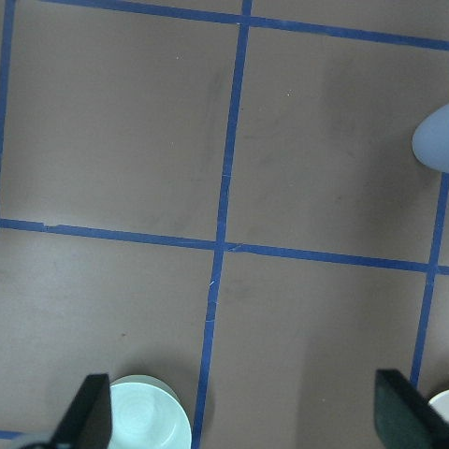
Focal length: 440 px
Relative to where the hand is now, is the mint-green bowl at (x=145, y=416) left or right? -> My answer: left.
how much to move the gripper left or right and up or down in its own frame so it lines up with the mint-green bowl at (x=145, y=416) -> It's 3 in to the left and 8 in down in the gripper's frame.
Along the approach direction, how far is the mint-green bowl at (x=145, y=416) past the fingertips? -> 12 in from the fingertips.
